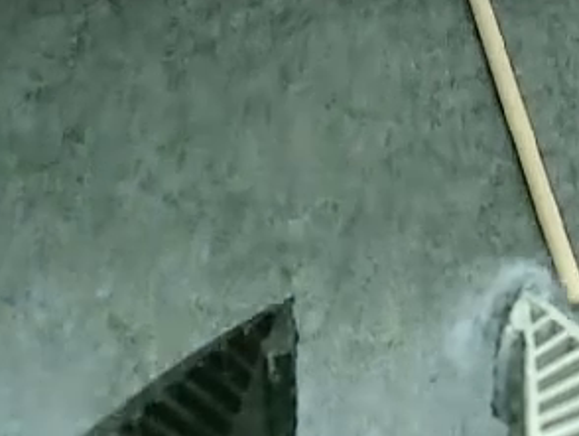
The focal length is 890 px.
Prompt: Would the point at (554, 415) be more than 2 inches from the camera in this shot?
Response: Yep.

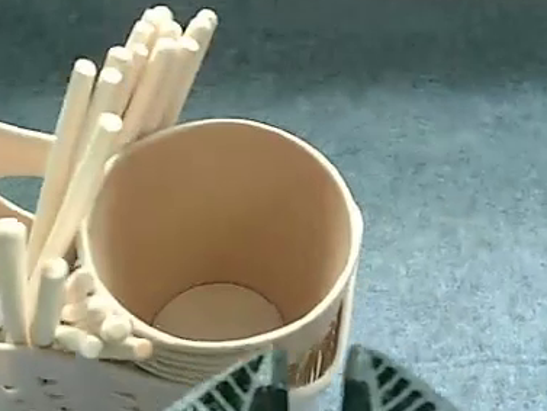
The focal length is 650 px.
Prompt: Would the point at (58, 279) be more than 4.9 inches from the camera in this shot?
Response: Yep.

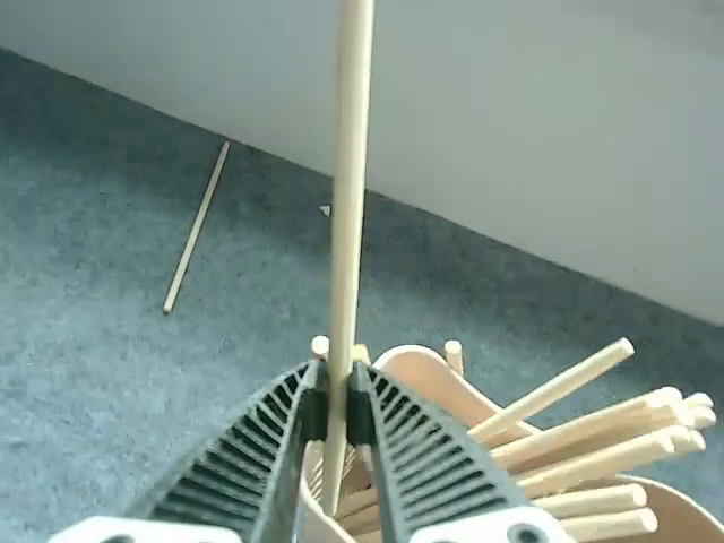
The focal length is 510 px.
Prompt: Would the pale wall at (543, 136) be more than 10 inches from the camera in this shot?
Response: Yep.

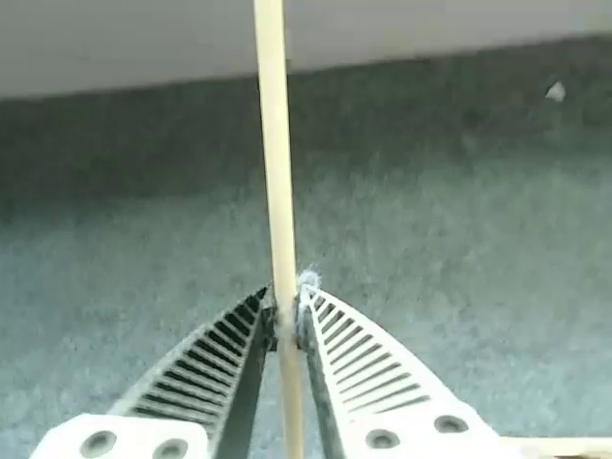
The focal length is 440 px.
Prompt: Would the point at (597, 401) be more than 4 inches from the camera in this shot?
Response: Yep.

